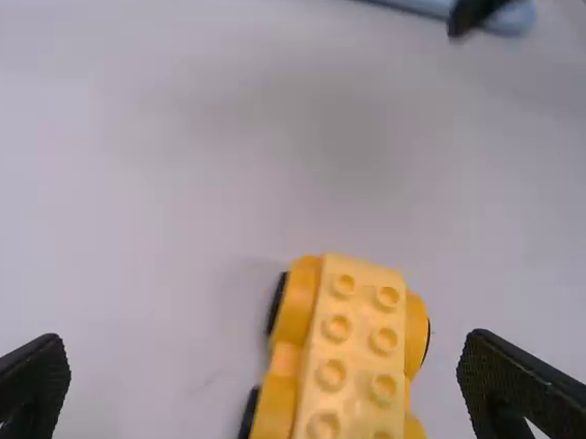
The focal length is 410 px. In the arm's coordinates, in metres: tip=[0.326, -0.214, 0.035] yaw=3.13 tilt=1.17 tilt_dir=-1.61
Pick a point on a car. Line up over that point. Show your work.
Car: pixel (357, 360)
Going straight down, the gripper lands at: (254, 404)
Gap right in the image ≈ 0.033 m
Gap up in the image ≈ 0.012 m
Image right, in the arm's axes = (cos(yaw), sin(yaw)) = (cos(3.13), sin(3.13)) = (-1.000, 0.012)
Image up, in the arm's axes = (-sin(yaw), cos(yaw)) = (-0.012, -1.000)
Move = gap right * image right + gap up * image up = 0.033 * (-1.000, 0.012) + 0.012 * (-0.012, -1.000) = (-0.033, -0.012) m
Goal = tip + move = (0.326, -0.214) + (-0.033, -0.012) = (0.293, -0.226) m
Length of the move = sqrt((-0.033)^2 + (-0.012)^2) = 0.035 m
Lined up to begin with (within 0.02 m)? 0.035 >= 0.02, so no
